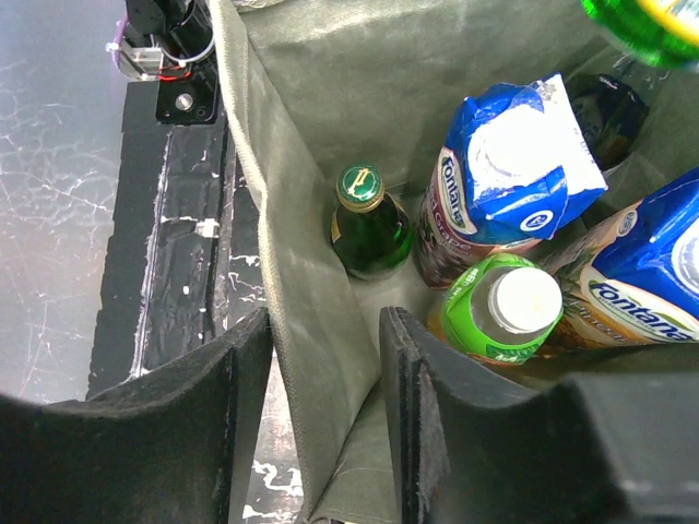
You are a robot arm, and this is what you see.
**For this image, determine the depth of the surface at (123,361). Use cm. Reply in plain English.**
From where the picture was taken, the surface at (123,361) is about 43.9 cm away.

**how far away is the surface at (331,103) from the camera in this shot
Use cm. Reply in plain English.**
From the viewpoint of this photo, the surface at (331,103) is 25.3 cm away.

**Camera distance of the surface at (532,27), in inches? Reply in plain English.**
In camera coordinates, the surface at (532,27) has a depth of 8.7 in.

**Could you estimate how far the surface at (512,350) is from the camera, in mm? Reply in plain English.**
The distance between the lens and the surface at (512,350) is 228 mm.

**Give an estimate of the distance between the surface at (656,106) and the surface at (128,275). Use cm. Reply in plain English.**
The segment joining the surface at (656,106) and the surface at (128,275) has a length of 47.7 cm.

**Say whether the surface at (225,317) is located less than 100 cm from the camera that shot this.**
yes

